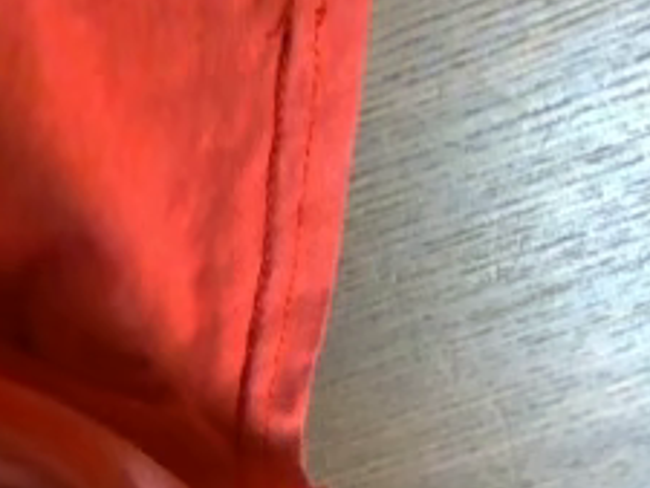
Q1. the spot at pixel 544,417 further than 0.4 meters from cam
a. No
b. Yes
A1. a. No

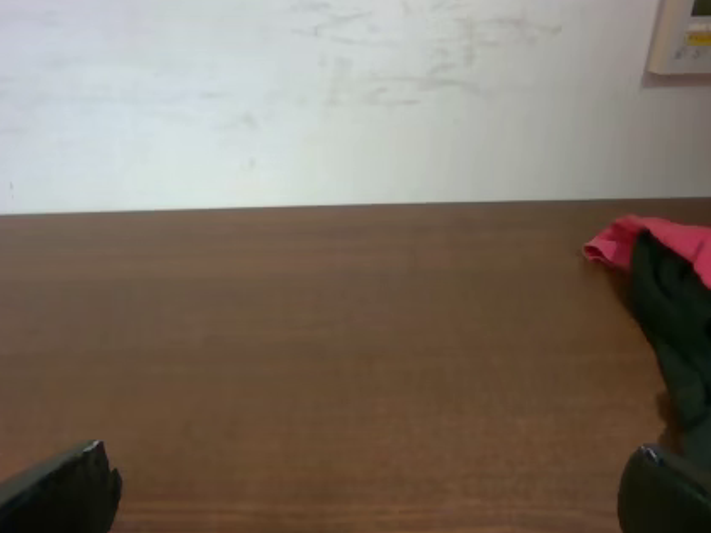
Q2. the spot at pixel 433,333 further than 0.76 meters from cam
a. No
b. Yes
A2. a. No

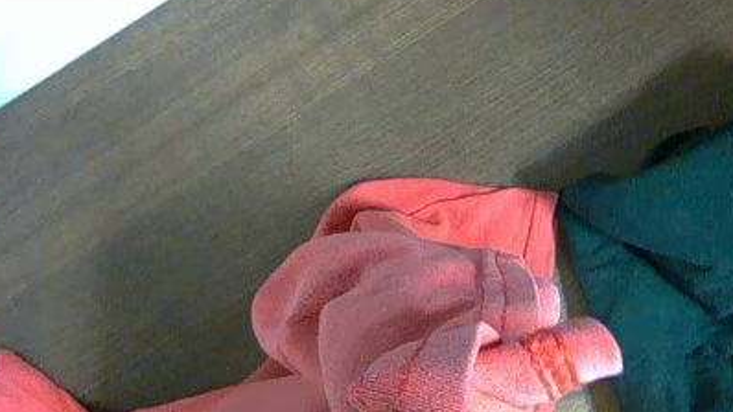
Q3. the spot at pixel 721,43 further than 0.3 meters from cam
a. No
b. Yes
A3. b. Yes

